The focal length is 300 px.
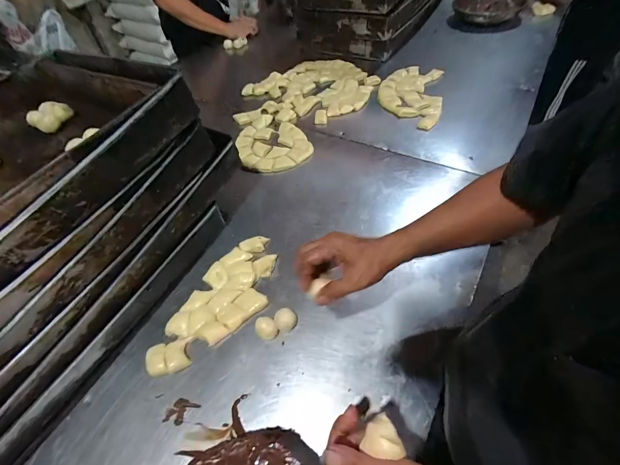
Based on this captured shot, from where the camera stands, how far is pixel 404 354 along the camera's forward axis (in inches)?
17.72

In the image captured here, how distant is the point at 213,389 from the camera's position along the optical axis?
1.473 feet

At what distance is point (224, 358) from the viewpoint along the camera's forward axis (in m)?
0.471

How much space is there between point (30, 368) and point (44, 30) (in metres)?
1.790

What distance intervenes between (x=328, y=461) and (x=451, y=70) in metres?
1.243

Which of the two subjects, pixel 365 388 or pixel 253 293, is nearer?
pixel 365 388

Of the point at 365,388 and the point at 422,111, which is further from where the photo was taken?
the point at 422,111

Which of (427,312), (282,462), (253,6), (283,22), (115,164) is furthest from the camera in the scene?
(253,6)

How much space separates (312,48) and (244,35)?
29.1 cm

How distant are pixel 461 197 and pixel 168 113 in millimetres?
403

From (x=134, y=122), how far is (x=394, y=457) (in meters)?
0.451

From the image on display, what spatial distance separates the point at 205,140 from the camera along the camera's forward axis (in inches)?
19.77

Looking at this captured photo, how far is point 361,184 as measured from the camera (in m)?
0.663

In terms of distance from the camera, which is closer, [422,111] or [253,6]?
[422,111]

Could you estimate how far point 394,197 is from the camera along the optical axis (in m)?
0.636

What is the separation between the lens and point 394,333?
47.0 centimetres

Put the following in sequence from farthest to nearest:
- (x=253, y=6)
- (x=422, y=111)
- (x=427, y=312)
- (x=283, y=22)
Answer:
(x=253, y=6)
(x=283, y=22)
(x=422, y=111)
(x=427, y=312)

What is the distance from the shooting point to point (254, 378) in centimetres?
45.3

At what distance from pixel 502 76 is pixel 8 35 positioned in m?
2.436

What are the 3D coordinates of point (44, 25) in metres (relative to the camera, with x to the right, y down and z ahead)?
(-1.279, -0.996, 1.457)

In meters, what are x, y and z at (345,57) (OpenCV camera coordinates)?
(0.120, -0.592, 1.025)

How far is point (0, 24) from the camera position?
1558 mm

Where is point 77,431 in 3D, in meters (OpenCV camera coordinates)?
(-0.333, 0.285, 0.433)
